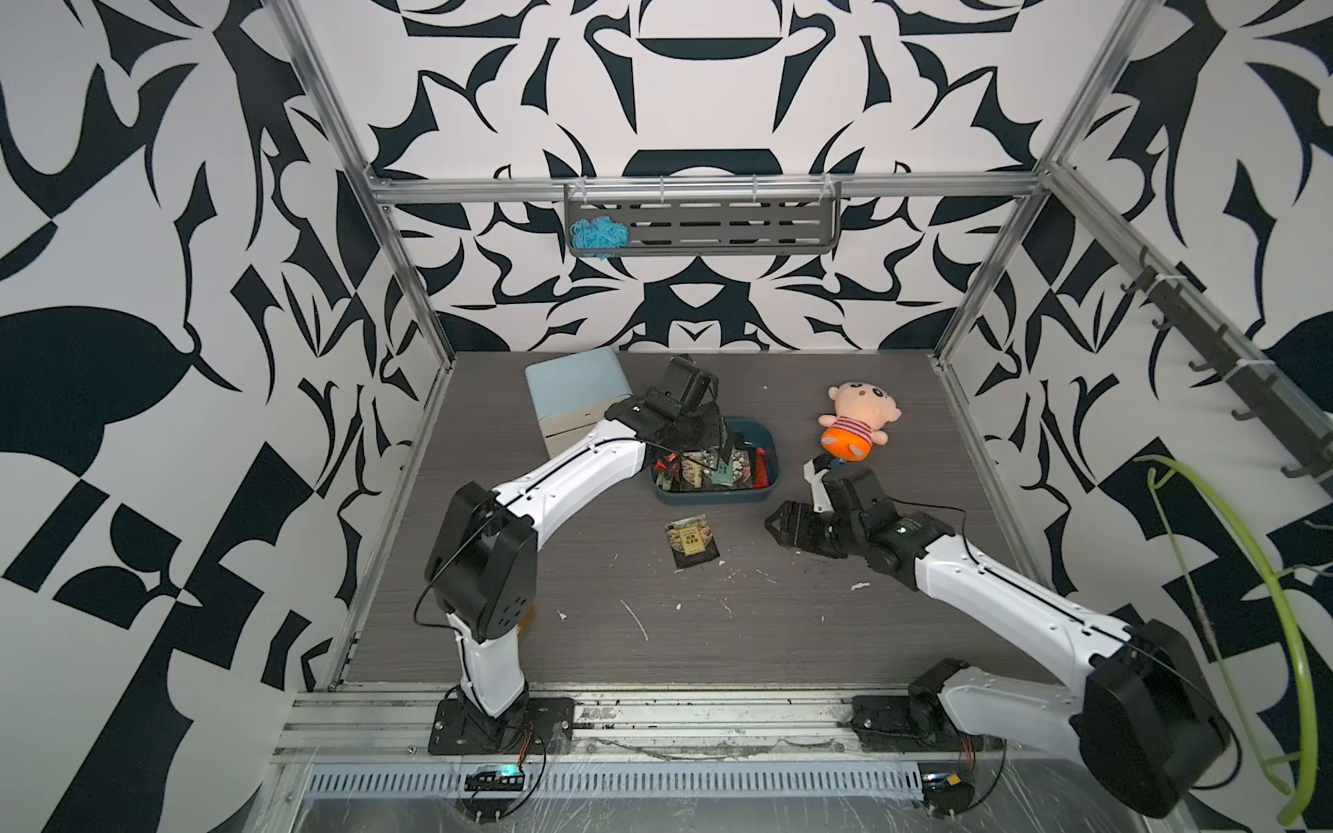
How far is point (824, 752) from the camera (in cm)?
73.5
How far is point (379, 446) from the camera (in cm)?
100.7
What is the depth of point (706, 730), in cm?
75.6
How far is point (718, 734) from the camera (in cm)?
75.0
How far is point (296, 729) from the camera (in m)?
0.765
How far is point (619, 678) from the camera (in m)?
0.804
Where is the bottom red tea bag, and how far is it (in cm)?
(760, 482), 99.6 cm
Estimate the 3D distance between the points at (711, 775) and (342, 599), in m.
0.661
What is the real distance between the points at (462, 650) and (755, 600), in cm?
48.6
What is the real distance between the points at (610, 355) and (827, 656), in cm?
63.1
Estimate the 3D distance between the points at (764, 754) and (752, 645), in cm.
14.3
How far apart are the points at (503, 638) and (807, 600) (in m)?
0.541
